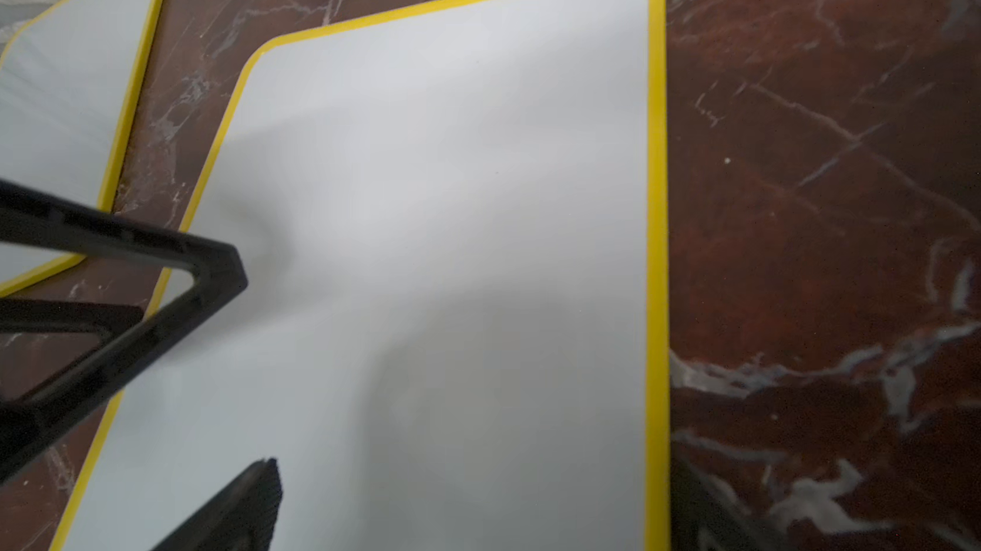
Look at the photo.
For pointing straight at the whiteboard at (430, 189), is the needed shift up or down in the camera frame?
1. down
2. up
2
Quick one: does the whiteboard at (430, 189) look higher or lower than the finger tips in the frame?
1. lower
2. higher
2
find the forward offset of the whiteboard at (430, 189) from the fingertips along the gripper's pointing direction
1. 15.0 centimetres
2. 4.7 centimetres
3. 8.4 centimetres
3
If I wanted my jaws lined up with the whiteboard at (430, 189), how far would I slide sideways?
left 1.6 centimetres
